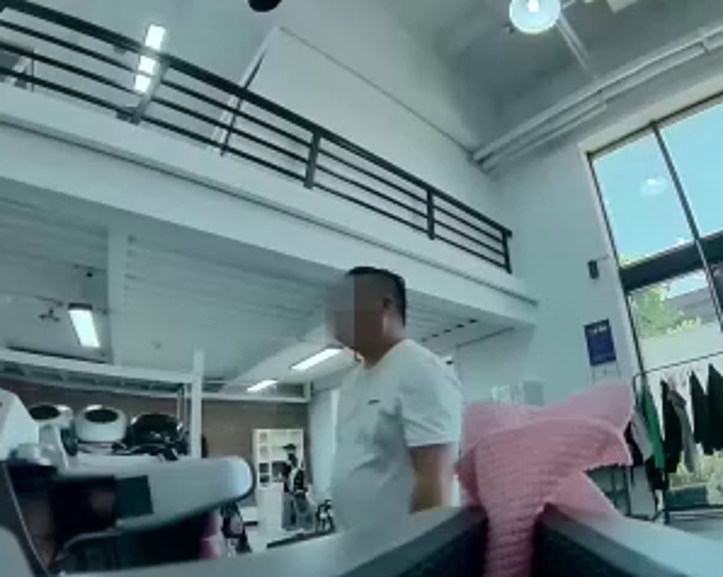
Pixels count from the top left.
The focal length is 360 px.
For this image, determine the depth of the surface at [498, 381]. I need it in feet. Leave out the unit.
14.2
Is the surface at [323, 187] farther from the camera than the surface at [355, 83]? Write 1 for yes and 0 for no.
0
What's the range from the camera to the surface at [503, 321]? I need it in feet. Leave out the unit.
12.9
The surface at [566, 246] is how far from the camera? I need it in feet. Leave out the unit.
12.9
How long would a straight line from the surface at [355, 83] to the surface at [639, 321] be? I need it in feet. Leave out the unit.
14.0
